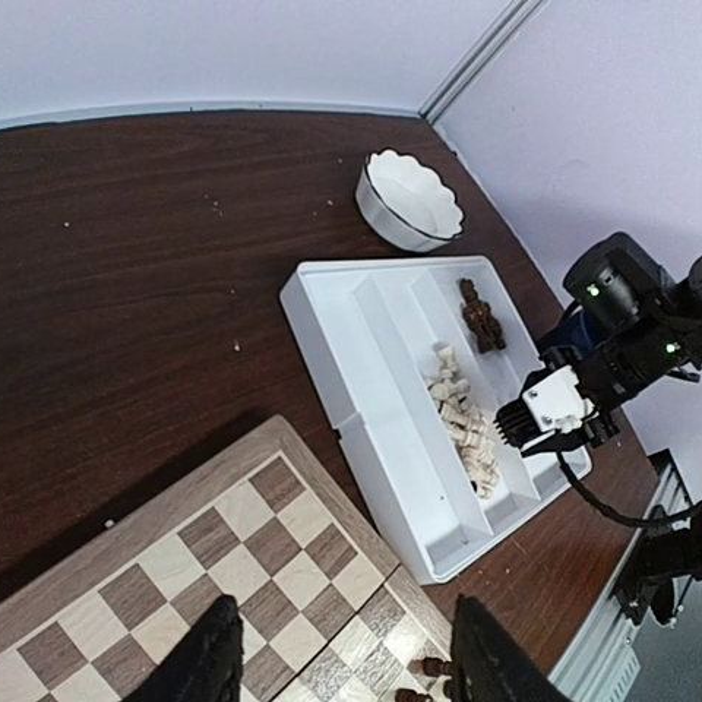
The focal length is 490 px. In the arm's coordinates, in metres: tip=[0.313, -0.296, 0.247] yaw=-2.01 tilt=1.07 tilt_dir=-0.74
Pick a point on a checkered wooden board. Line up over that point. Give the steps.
Checkered wooden board: pixel (332, 628)
Spot straight below the gripper: (168, 623)
Offset right in the image ~ 0.105 m
Offset up in the image ~ 0.005 m
Image right, in the arm's axes = (cos(yaw), sin(yaw)) = (cos(-2.01), sin(-2.01)) = (-0.425, -0.905)
Image up, in the arm's axes = (-sin(yaw), cos(yaw)) = (0.905, -0.425)
Move = offset right * image right + offset up * image up = 0.105 * (-0.425, -0.905) + 0.005 * (0.905, -0.425) = (-0.040, -0.097) m
New position = tip + move = (0.313, -0.296) + (-0.040, -0.097) = (0.273, -0.393) m
Length of the move = sqrt((-0.040)**2 + (-0.097)**2) = 0.105 m
Lined up to begin with (within 0.02 m)? 0.105 >= 0.02, so no
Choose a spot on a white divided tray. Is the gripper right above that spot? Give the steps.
White divided tray: pixel (367, 321)
Spot straight below the gripper: (168, 623)
Offset right in the image ~ 0.141 m
Offset up in the image ~ 0.277 m
Image right, in the arm's axes = (cos(yaw), sin(yaw)) = (cos(-2.01), sin(-2.01)) = (-0.425, -0.905)
Image up, in the arm's axes = (-sin(yaw), cos(yaw)) = (0.905, -0.425)
Move = offset right * image right + offset up * image up = 0.141 * (-0.425, -0.905) + 0.277 * (0.905, -0.425) = (0.191, -0.245) m
New position = tip + move = (0.313, -0.296) + (0.191, -0.245) = (0.504, -0.541) m
Length of the move = sqrt(0.191**2 + (-0.245)**2) = 0.311 m
Lined up (within 0.02 m)? 0.311 >= 0.02, so no
